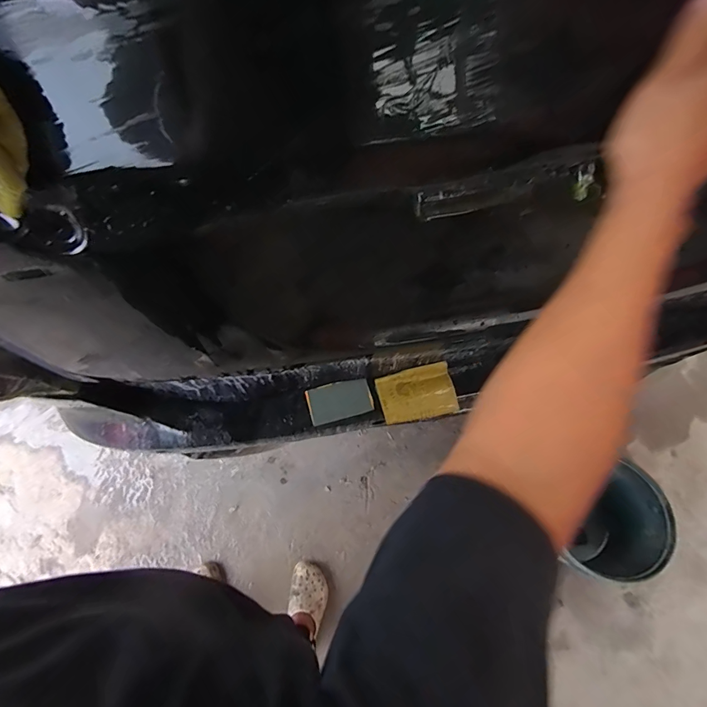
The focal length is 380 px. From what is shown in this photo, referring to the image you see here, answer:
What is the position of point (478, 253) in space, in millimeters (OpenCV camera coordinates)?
(139, -112, 426)

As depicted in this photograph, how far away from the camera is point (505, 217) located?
0.398m

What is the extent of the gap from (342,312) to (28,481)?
1.445 meters

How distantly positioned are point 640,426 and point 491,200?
141.9cm

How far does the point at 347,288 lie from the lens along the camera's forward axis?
0.432 meters

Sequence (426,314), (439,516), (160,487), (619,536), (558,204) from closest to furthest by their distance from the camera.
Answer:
(439,516) → (558,204) → (426,314) → (619,536) → (160,487)

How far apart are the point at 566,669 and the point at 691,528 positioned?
23.13 inches

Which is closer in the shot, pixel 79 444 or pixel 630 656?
pixel 630 656

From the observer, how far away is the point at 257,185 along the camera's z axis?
284 millimetres

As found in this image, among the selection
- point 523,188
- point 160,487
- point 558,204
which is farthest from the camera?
point 160,487

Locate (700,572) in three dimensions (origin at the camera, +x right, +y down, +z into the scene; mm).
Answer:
(1039, 656, 1146)

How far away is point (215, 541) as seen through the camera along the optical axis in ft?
4.013

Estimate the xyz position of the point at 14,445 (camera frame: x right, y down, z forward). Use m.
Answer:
(-1.183, 0.320, 1.338)

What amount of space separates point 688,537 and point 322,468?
3.860 feet

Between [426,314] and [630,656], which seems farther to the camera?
[630,656]

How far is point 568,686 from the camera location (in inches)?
41.43

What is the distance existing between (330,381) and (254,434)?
0.171m

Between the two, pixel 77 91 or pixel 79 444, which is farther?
pixel 79 444

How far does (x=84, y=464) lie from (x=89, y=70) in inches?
57.19

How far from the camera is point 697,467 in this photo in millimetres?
1274

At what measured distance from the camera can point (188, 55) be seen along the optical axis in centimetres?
23.3

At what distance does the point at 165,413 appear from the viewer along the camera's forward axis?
2.231 feet

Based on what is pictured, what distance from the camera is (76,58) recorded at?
0.225 m
